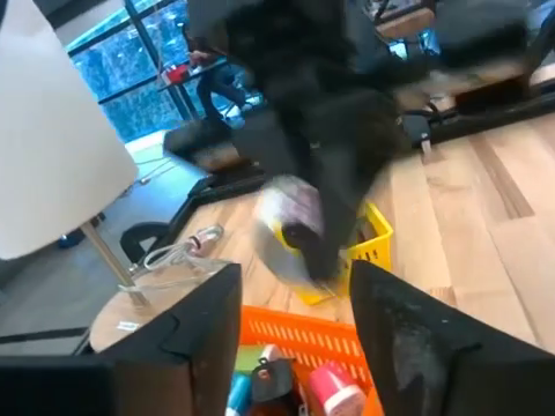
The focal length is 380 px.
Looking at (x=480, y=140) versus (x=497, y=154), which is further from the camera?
(x=480, y=140)

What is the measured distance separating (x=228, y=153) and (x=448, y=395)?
161 millimetres

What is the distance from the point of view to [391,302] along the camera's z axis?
0.262 ft

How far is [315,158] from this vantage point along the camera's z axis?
165 millimetres

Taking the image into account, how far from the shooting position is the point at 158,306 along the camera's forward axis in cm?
42.0

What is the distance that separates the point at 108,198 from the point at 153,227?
0.306m

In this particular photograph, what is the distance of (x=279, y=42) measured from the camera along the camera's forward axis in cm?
16.1

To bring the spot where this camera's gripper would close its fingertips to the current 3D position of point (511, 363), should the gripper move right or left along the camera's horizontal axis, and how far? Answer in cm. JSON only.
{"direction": "right", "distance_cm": 2.3}

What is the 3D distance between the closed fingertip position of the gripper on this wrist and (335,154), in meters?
0.067

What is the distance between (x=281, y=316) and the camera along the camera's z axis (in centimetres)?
30.0

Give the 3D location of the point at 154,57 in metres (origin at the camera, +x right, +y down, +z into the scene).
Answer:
(-1.468, -1.796, 4.408)

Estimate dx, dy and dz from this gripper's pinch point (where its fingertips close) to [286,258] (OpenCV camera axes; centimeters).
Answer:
(-0.3, 0.2, 5.7)

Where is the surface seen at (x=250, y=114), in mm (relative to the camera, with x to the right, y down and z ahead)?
(-13, -45, 181)

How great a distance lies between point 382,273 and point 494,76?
0.105m

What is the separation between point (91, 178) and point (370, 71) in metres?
0.264

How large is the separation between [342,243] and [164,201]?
3472 millimetres

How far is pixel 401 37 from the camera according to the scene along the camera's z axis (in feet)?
5.578

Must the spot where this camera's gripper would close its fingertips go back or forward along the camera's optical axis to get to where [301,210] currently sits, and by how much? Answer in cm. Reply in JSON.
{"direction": "forward", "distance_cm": 5.2}

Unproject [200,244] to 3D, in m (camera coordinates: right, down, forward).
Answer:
(-0.113, 0.054, 0.547)

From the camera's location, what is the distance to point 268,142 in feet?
0.556

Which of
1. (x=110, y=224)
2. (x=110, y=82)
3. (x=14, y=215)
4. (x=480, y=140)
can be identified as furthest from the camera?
(x=110, y=82)

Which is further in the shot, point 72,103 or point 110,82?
point 110,82

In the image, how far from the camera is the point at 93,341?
41.3 cm

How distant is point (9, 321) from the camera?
105.64 inches

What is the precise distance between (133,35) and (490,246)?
15.789 ft

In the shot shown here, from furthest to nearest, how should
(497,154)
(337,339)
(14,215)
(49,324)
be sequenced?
(49,324) → (497,154) → (14,215) → (337,339)
